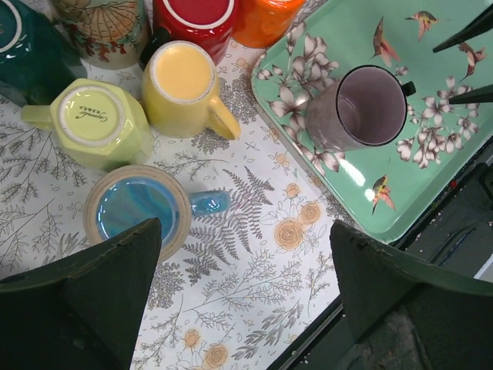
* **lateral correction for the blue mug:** Left 90 millimetres
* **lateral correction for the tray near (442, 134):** Right
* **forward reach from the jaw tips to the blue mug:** 68 millimetres
